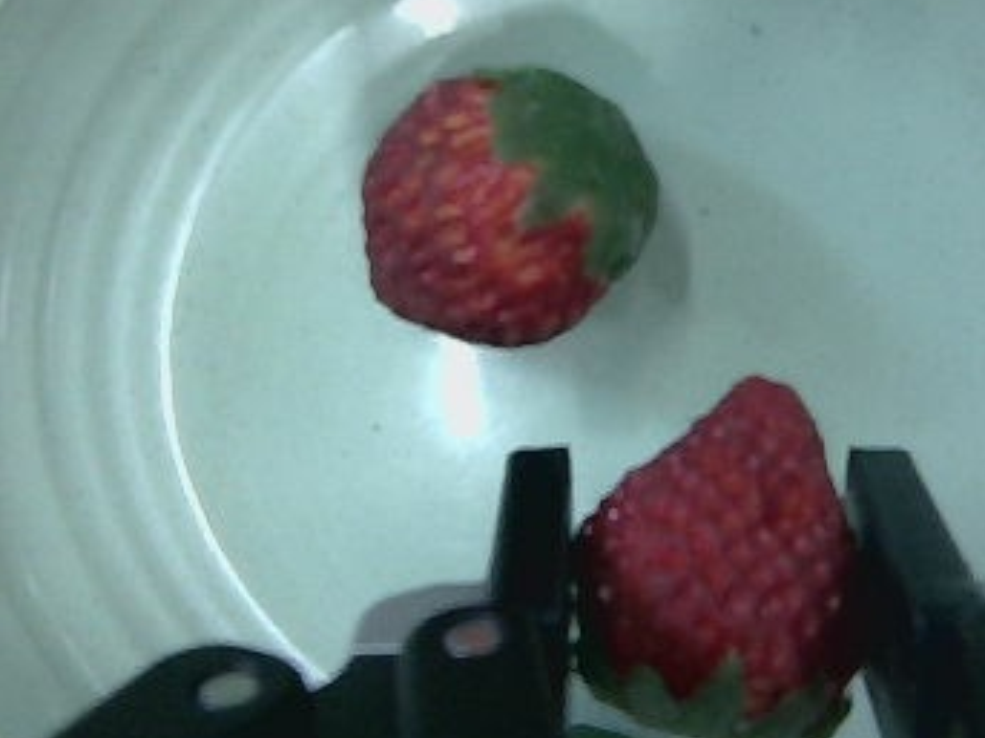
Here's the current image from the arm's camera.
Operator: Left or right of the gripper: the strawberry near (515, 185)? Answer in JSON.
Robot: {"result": "left"}
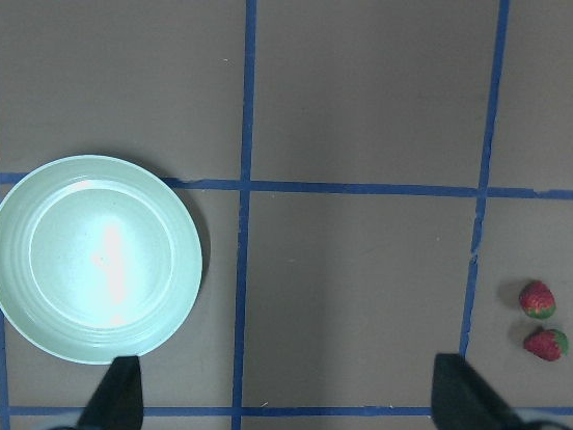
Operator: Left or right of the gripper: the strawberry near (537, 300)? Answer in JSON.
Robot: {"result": "right"}
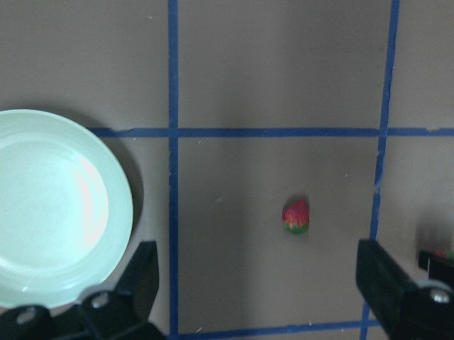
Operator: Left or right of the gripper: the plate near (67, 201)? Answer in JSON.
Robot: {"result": "left"}
